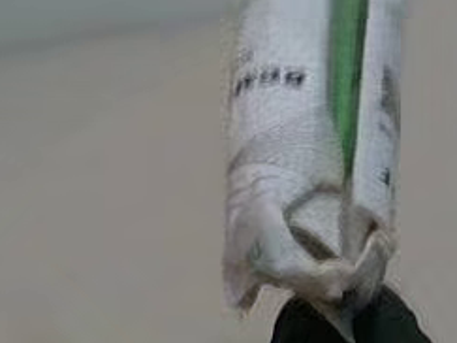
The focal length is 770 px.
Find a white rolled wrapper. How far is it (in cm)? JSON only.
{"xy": [318, 98], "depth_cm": 12.2}
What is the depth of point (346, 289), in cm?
9.3
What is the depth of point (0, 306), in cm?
41.6
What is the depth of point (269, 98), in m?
0.122
